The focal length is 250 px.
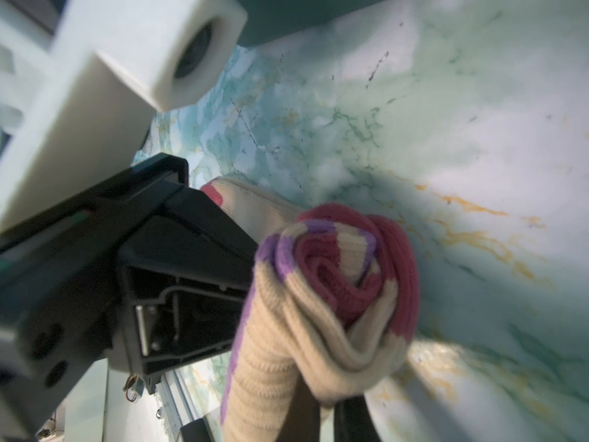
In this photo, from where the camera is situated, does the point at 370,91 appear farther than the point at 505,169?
Yes

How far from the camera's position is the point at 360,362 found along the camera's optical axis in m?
0.063

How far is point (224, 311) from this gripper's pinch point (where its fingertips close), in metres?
0.049

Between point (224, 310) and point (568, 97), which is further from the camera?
point (224, 310)

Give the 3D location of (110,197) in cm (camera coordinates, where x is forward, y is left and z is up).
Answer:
(10.2, 6.9, 0.9)

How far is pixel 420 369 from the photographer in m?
0.086

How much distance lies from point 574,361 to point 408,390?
5.1 centimetres

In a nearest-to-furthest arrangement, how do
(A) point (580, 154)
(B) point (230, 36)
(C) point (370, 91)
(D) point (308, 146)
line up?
(A) point (580, 154) < (B) point (230, 36) < (C) point (370, 91) < (D) point (308, 146)

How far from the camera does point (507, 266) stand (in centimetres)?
6.6

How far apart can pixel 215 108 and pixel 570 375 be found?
256 millimetres

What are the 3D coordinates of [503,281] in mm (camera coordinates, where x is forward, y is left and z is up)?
(67, -62, -17)

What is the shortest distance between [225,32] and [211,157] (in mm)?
166

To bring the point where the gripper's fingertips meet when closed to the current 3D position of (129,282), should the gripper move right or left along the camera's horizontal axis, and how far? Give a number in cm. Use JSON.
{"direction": "left", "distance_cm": 6.1}

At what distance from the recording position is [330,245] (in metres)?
0.079

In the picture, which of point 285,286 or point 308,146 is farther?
point 308,146

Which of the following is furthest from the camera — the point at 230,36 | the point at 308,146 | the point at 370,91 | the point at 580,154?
the point at 308,146

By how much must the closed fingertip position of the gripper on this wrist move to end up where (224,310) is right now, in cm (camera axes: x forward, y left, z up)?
(2.4, 4.1, 1.0)

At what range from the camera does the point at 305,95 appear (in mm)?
134

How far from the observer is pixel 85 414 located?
0.697 meters

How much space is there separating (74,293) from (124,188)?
0.162ft

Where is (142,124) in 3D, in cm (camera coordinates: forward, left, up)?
(9.9, 5.6, 3.4)

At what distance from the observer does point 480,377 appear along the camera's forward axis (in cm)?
7.2

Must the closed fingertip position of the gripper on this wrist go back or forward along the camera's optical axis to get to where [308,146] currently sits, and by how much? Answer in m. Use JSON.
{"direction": "forward", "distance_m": 0.037}

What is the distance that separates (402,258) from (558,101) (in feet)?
0.189

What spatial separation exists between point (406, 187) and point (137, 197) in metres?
0.102

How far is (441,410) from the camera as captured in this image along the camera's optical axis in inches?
3.18

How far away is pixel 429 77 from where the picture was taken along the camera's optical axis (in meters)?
0.083
